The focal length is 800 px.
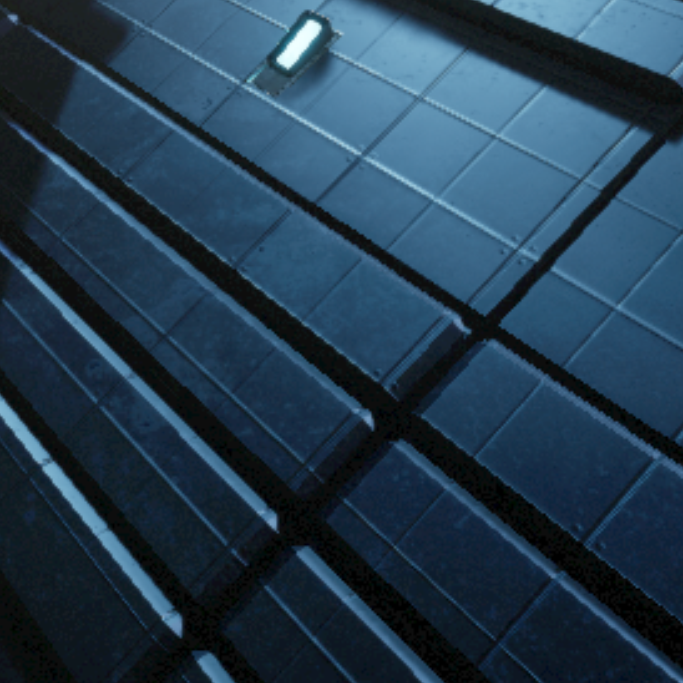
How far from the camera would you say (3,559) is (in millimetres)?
5604

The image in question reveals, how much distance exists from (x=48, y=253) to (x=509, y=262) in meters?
3.77

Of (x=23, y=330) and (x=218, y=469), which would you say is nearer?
(x=218, y=469)

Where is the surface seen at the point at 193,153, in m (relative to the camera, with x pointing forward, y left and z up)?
(6.84, 1.32, 1.67)

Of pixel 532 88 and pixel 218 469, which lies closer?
pixel 218 469

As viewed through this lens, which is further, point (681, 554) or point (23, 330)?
point (23, 330)

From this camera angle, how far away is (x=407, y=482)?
549cm

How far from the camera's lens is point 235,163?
23.8ft

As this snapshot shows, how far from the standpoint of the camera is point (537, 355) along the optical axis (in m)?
6.02

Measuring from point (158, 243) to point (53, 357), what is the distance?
1302 mm

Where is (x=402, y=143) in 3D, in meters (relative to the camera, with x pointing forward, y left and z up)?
(6.81, -0.47, 1.68)

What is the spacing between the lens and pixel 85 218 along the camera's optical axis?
6.73 meters

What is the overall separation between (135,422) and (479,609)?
8.47 ft

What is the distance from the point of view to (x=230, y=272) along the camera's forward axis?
6.34 m

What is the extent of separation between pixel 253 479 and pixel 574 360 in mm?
2335

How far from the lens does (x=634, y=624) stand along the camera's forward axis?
526 cm

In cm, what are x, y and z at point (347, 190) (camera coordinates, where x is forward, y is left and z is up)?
(671, -2, 127)

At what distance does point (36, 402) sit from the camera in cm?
607

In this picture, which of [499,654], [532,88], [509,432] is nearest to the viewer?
[499,654]

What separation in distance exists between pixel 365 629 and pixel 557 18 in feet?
16.2

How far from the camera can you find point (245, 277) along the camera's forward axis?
626 centimetres

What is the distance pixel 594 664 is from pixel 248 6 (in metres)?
6.23

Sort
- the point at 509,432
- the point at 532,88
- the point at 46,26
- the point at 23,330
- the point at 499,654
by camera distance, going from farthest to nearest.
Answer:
the point at 46,26, the point at 532,88, the point at 23,330, the point at 509,432, the point at 499,654
